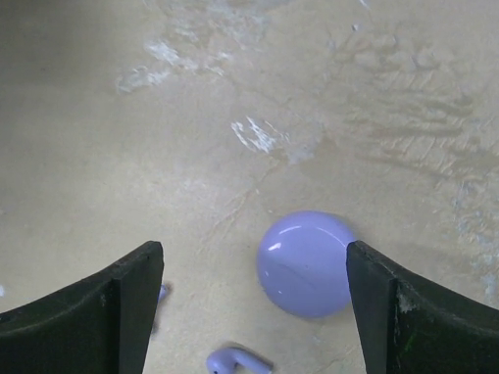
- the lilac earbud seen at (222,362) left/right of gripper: Left
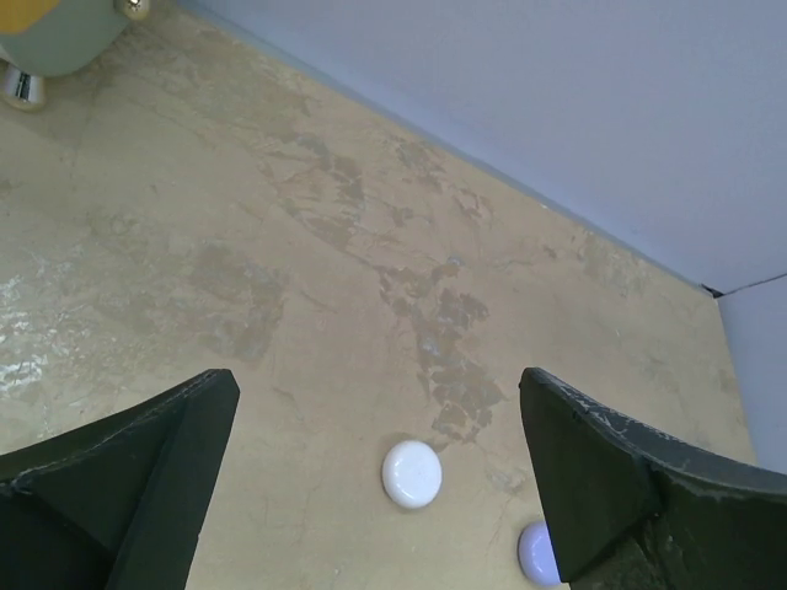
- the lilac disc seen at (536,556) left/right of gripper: Right
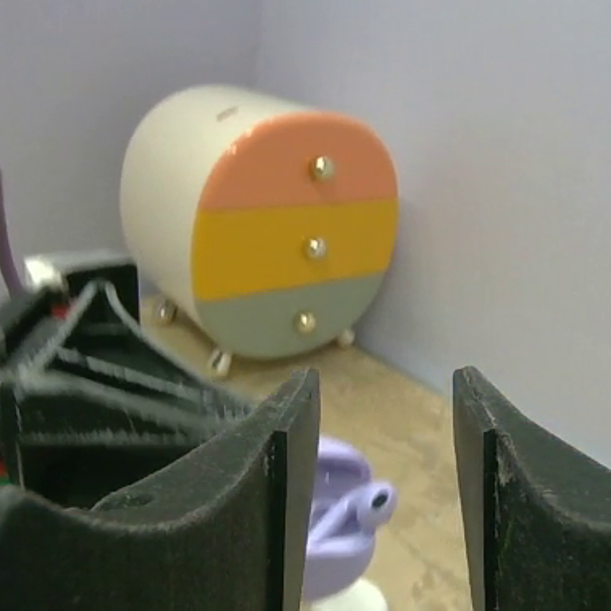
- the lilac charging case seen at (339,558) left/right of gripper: Left
